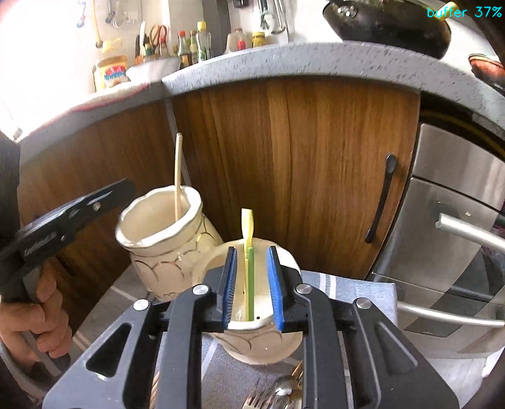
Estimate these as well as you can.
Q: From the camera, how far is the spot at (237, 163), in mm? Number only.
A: 369
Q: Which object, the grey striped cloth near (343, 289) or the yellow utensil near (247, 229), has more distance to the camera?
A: grey striped cloth
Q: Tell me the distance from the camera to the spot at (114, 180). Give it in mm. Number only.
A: 327
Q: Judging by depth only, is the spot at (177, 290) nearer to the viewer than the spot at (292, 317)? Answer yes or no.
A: no
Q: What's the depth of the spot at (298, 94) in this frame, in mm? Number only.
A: 231
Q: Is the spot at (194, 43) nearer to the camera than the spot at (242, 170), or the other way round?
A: spot at (242, 170)
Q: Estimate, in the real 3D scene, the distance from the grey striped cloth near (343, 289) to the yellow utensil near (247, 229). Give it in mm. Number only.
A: 185
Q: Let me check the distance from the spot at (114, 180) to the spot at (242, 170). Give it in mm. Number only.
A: 267
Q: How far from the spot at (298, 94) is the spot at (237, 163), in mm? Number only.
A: 180
